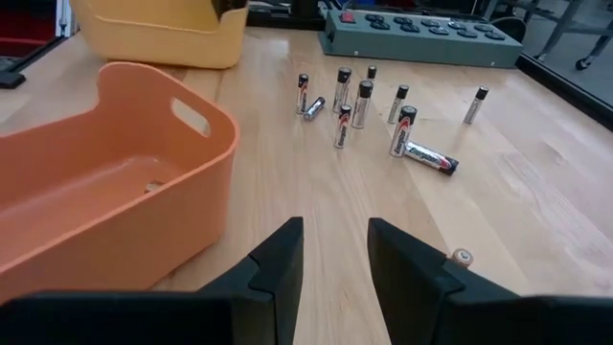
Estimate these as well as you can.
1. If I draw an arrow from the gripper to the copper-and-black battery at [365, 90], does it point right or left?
Right.
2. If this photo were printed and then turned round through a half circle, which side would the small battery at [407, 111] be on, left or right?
Left.
